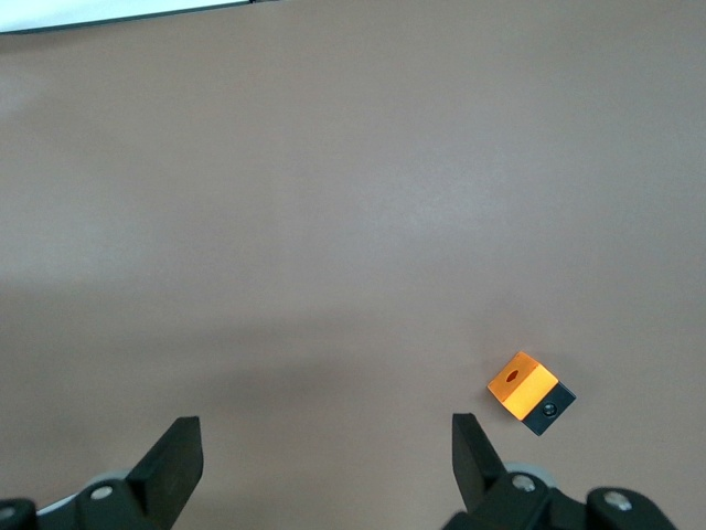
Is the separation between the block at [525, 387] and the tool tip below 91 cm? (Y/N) Y.
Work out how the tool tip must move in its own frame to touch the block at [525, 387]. Right 22.9 cm, down 13.5 cm, forward 35.9 cm.
